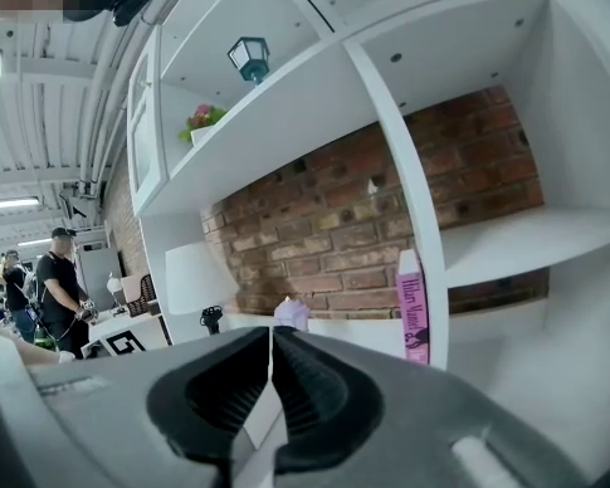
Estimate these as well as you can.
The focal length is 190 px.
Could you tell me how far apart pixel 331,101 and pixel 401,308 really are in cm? 31.2 centimetres
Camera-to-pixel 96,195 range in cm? 188.9 centimetres
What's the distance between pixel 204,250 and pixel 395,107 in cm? 49.8 centimetres
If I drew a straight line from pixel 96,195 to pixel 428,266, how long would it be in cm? 389.3 centimetres
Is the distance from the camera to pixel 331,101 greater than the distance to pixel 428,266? yes
